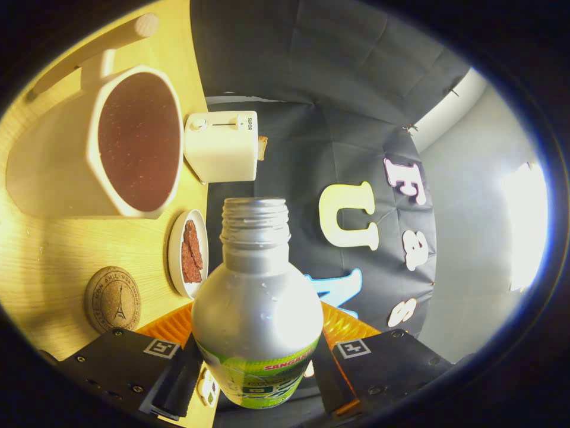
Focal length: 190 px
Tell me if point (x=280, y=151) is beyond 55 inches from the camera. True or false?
False.
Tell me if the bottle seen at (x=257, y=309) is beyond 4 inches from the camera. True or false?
False.
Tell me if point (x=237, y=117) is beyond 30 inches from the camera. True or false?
False.
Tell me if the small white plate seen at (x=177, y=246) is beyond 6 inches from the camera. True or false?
True.
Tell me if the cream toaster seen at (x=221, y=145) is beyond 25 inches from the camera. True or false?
False.
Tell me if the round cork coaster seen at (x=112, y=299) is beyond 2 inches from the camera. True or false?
True.
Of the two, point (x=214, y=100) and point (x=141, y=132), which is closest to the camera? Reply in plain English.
The nearer one is point (x=141, y=132).
